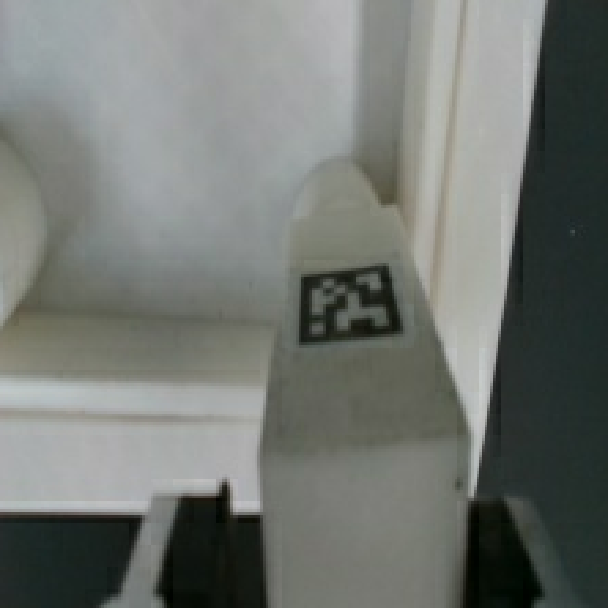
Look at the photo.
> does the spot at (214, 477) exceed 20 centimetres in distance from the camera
no
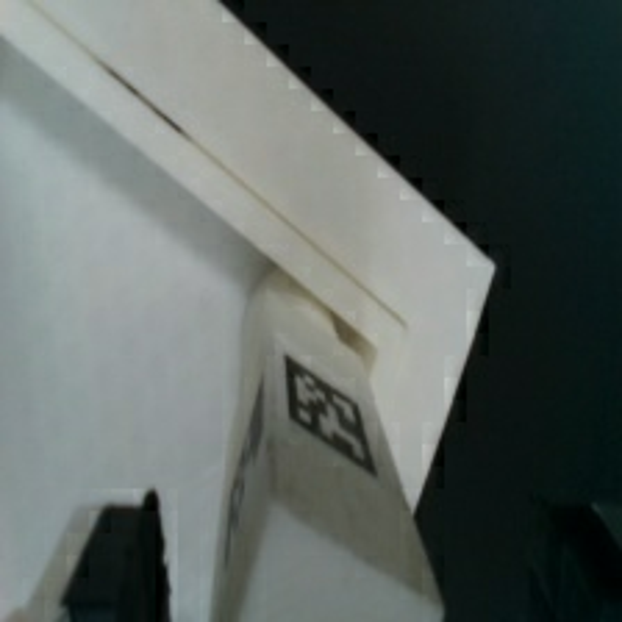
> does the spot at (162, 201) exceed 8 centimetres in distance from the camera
yes
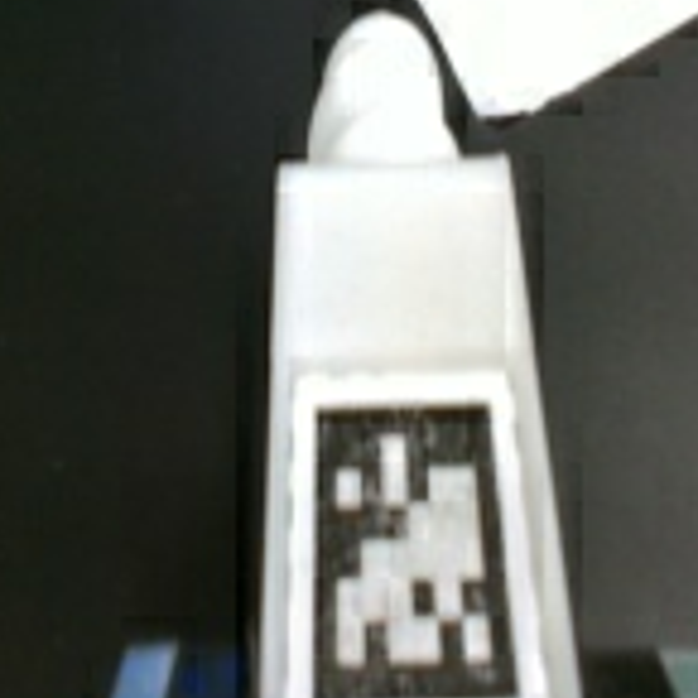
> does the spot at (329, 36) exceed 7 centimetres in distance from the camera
yes
